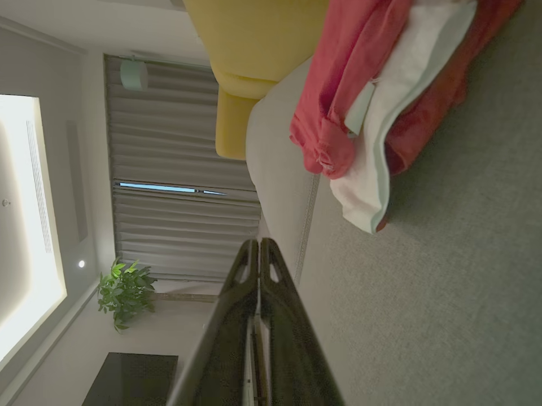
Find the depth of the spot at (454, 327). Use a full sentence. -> The camera sees the spot at (454, 327) at a depth of 5.7 inches.
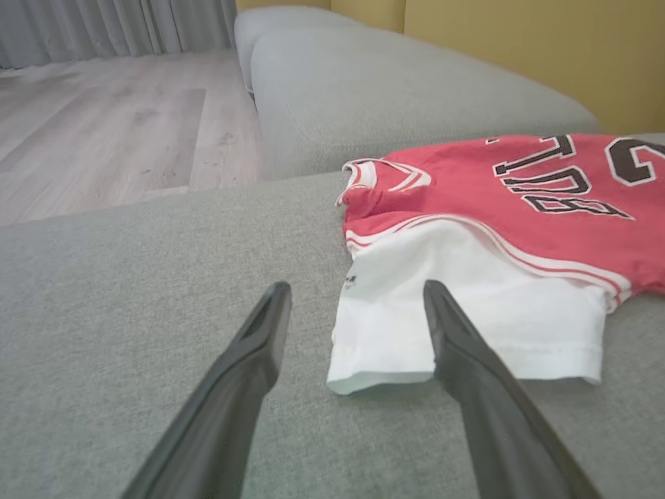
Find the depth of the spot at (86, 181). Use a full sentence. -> The camera sees the spot at (86, 181) at a depth of 45.0 inches.
